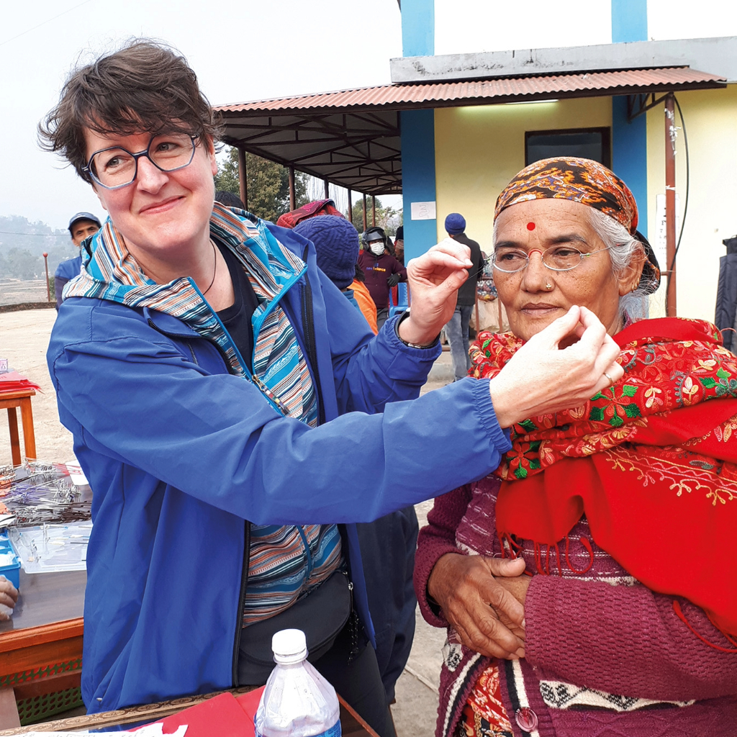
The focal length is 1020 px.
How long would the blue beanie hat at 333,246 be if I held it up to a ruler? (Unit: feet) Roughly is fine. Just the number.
1
